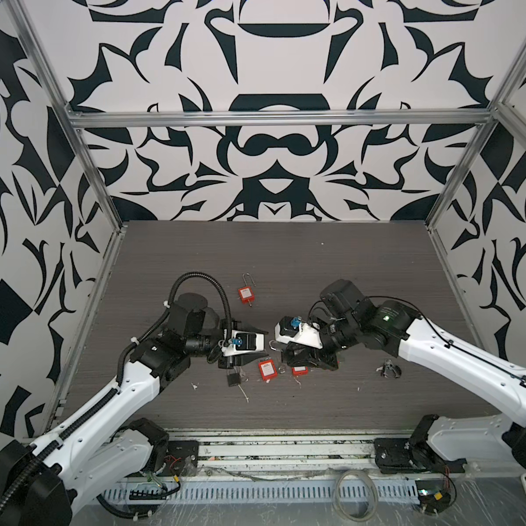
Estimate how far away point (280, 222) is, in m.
1.27
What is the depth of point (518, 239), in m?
0.87
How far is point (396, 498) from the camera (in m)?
0.71
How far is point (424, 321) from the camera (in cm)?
53.2
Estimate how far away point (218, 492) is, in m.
0.71
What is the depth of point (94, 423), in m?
0.46
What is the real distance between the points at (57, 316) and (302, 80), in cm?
93.9
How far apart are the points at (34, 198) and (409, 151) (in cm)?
109.5
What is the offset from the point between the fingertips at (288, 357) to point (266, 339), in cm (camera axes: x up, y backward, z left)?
6.4, 10.3, 5.0
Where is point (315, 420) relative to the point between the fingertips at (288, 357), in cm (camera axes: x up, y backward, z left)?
-18.0, -8.4, -7.3
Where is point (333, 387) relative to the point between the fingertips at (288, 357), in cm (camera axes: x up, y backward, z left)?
-11.8, -13.4, -12.8
